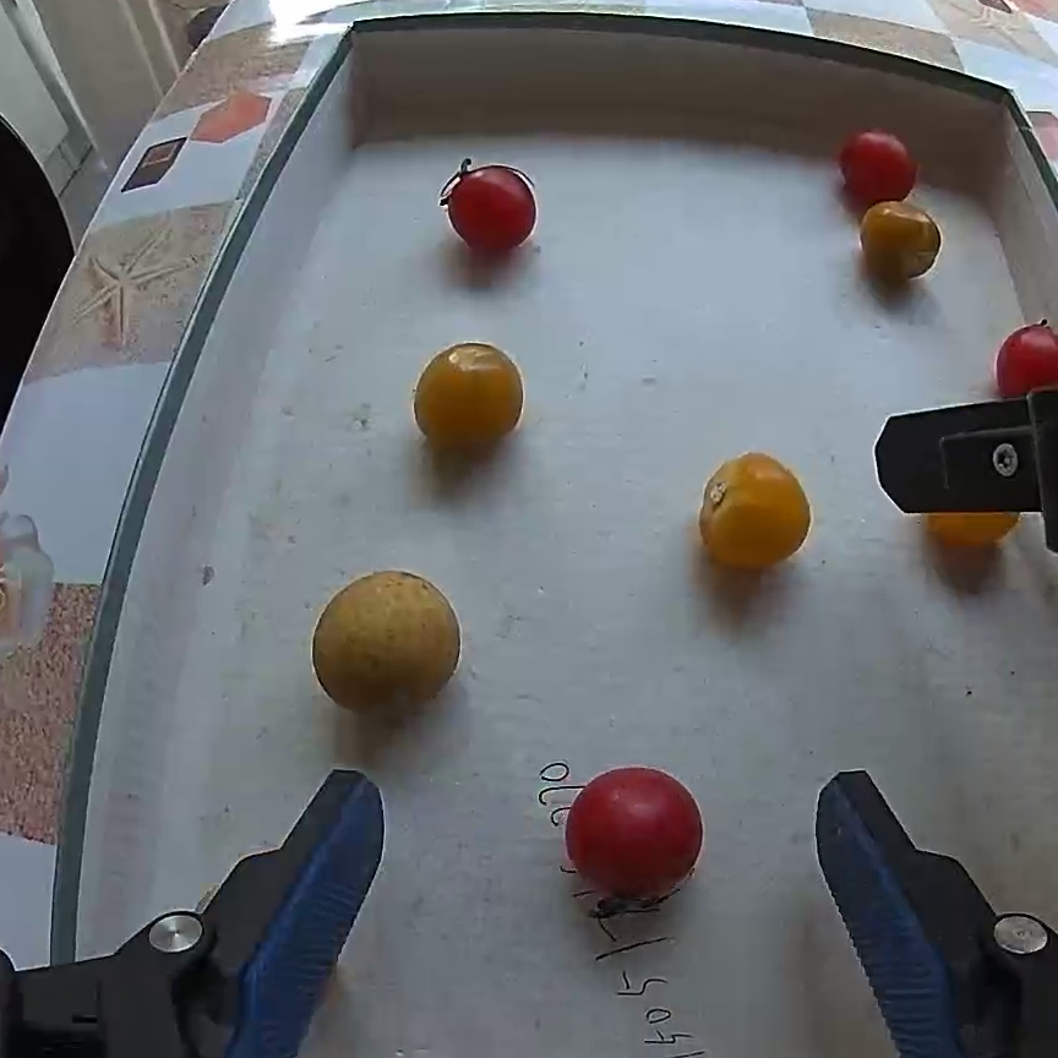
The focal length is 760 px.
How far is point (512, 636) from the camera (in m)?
0.149
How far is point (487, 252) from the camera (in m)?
0.183
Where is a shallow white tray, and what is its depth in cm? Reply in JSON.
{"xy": [336, 152], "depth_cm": 18.8}
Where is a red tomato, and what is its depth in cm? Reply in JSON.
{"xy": [634, 832], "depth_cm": 11.8}
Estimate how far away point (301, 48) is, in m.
0.227
